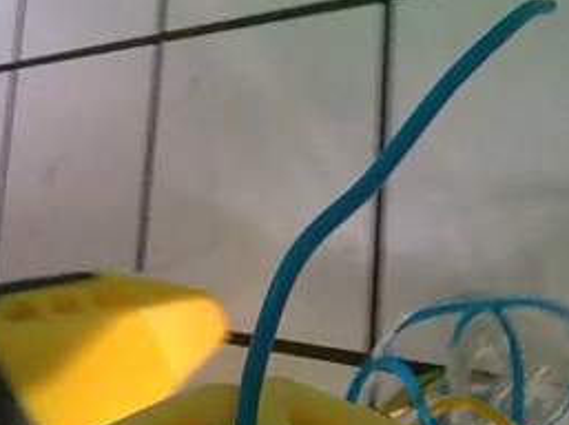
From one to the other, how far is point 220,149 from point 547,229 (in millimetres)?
114

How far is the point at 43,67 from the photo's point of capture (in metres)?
0.361

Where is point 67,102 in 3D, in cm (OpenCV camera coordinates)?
(-8.7, -4.4, 34.5)

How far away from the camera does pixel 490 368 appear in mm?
216

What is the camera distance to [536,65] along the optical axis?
212mm

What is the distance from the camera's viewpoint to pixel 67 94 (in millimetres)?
345

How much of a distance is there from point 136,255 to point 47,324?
8.8 centimetres

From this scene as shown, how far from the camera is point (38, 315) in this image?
0.227 meters

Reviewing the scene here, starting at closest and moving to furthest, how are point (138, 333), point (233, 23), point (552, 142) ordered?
point (552, 142) → point (138, 333) → point (233, 23)

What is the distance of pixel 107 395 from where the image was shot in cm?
23.3

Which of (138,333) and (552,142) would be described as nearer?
(552,142)

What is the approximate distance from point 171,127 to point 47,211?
7.8 cm

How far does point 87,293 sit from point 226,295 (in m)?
0.055

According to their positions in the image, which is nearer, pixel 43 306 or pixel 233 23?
pixel 43 306

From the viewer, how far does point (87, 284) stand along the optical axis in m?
0.238

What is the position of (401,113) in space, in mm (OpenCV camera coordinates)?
(31, -27, 238)

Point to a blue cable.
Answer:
[390,153]

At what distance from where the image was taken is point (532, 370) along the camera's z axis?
209mm
